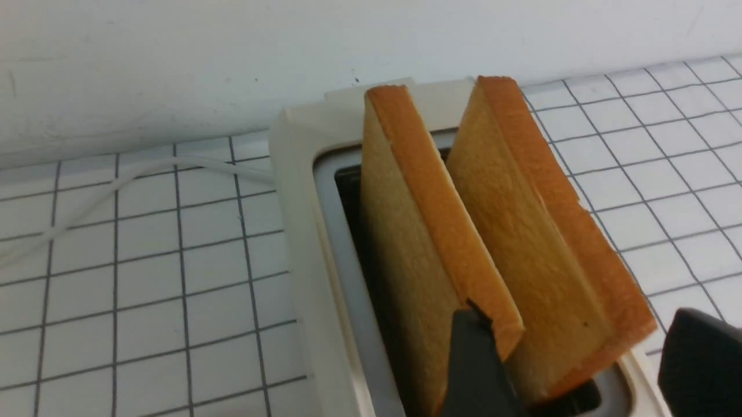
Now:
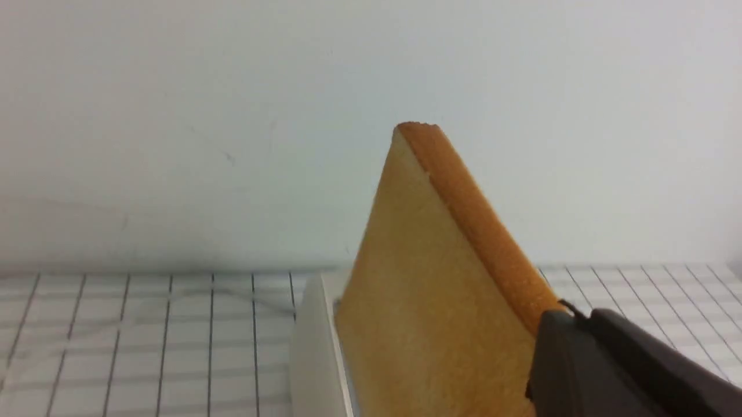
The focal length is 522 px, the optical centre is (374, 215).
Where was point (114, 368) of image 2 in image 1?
[47, 292]
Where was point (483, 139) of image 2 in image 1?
out of view
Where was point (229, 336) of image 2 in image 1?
[205, 230]
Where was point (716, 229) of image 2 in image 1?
out of view
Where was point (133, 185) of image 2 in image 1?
[2, 21]
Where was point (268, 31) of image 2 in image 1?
out of view
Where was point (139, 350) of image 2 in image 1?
[80, 262]
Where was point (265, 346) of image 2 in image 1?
[257, 233]
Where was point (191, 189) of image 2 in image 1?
[92, 16]
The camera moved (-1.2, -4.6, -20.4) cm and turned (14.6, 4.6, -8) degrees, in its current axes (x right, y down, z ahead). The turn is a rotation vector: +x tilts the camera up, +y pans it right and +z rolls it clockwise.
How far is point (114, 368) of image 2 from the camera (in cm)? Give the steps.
In image 1: (47, 292)
Lens distortion: small
With the camera's turn undone = (47, 292) rotated by (-14.6, -4.6, 8) degrees = (-57, 388)
Disparity in x = -57 - 114 = -171 px
Pixels from centre = -57 - 374 = -431 px
Depth = (focal length * move right - pixels from centre * move ahead) / disparity = (522 * (-1.2) - (-431) * (-20.4)) / (-171) = (-626.4 - 8792.4) / (-171) = -9418.8 / (-171) = 55.1 cm
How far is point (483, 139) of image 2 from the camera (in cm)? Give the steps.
In image 1: out of view, so can't triangulate
Depth by eye ≈ 64.2 cm
